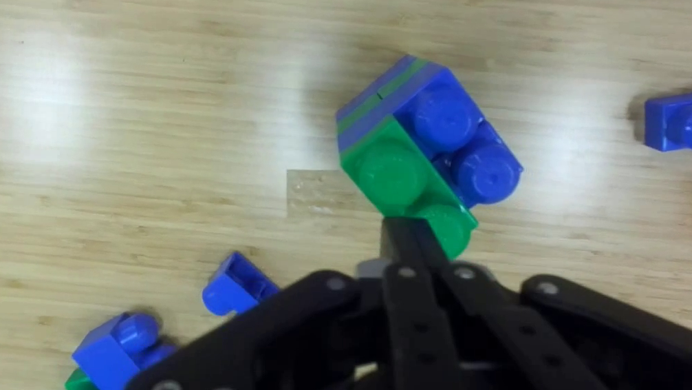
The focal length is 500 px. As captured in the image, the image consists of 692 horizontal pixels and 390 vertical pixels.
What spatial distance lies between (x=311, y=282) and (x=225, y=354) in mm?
31

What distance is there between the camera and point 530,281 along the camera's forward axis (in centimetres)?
12.8

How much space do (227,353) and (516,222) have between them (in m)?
0.317

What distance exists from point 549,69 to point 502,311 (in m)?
0.277

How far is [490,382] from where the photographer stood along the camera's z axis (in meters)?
0.094

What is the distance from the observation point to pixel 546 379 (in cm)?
8.6

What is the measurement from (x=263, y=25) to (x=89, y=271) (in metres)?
0.229

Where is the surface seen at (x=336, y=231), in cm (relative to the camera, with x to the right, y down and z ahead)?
(-0.8, 2.7, 37.6)

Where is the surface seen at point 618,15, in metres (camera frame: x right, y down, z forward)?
(0.173, -0.114, 0.331)

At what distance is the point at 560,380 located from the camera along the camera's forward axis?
8.6cm

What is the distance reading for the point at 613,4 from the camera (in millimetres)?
328

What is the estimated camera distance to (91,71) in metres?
0.332

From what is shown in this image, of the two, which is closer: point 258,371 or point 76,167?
point 258,371

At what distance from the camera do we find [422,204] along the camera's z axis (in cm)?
22.0

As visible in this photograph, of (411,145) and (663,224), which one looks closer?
(411,145)

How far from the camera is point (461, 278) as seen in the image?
12.8 cm

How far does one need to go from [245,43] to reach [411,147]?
0.168 meters

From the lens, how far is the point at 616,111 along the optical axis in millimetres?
351

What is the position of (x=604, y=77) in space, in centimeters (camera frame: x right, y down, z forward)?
(17.0, -7.8, 34.3)

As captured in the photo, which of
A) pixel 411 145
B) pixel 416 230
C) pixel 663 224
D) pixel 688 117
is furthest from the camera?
pixel 663 224

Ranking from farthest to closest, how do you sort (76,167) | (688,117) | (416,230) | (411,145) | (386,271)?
(76,167)
(688,117)
(411,145)
(416,230)
(386,271)

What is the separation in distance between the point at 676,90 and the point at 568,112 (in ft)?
0.231
